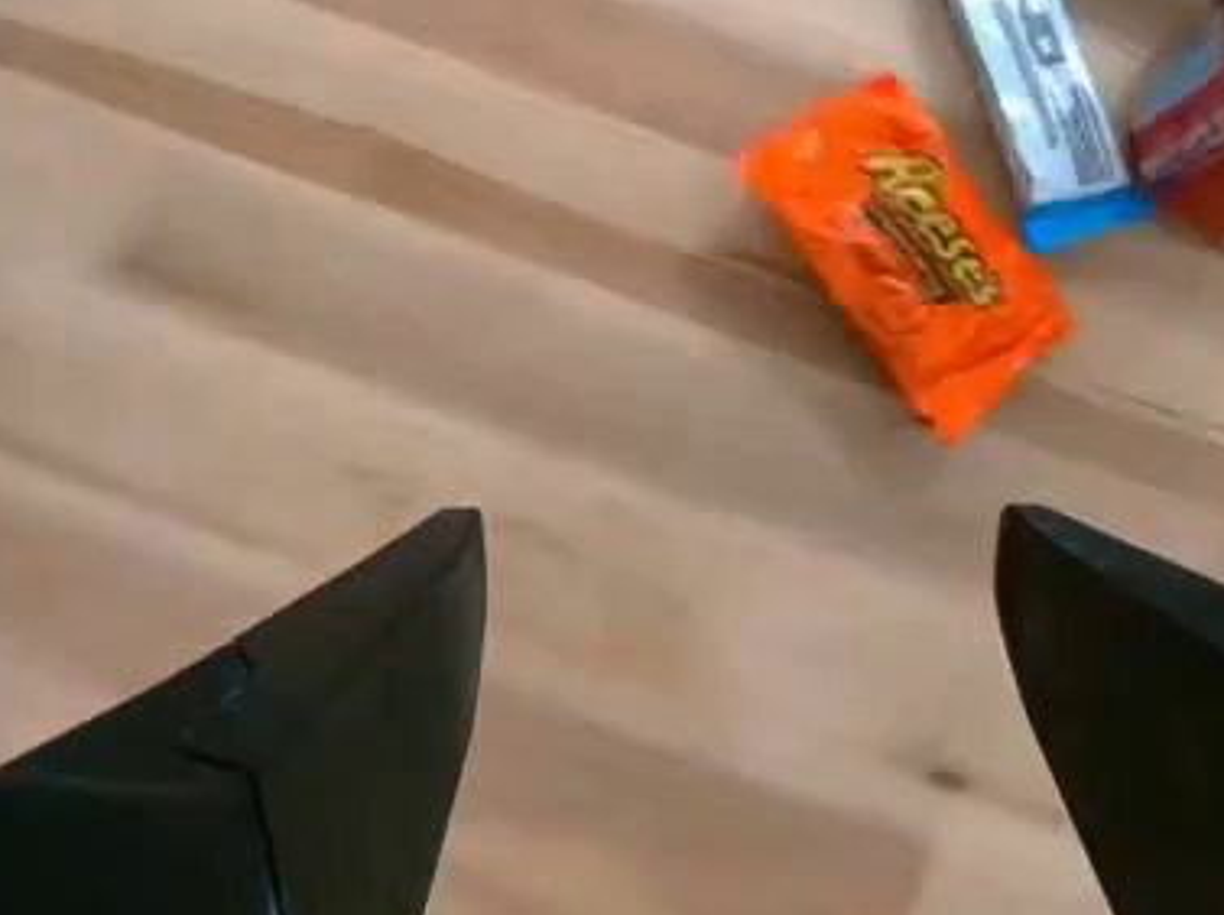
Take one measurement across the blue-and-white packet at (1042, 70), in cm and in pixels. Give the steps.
True size ≈ 2.9 cm
Endpoints: (980, 93), (1081, 56)
Size in the image = √((1081 − 980)² + (93 − 56)²) = 108 px
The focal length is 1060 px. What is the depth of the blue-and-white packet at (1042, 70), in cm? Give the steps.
Distance from the camera = focal length × true size / size in the image = 1060 × 2.9 / 108 = 28.5 cm
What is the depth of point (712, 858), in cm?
25.6
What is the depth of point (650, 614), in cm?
26.3
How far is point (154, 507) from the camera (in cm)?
25.8
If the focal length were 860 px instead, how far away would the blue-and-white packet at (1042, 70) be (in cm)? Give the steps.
Distance from the camera = focal length × true size / size in the image = 860 × 2.9 / 108 = 23.1 cm
